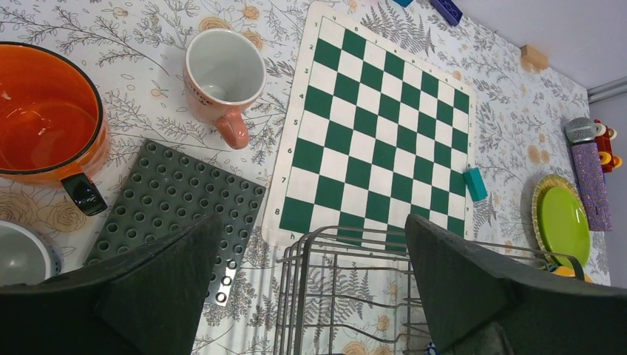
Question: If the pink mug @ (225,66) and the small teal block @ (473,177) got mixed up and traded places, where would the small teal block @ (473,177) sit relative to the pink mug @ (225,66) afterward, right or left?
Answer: Left.

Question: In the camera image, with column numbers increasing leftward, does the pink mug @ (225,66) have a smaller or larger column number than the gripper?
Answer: Larger.

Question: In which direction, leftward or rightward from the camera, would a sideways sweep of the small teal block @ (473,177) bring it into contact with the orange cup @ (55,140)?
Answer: Leftward.

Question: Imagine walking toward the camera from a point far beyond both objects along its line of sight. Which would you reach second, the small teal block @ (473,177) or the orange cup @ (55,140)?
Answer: The orange cup.

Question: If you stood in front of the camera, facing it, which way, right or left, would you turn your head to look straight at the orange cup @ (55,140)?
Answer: Right.

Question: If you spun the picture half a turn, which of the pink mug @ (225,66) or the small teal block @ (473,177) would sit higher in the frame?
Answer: The small teal block.

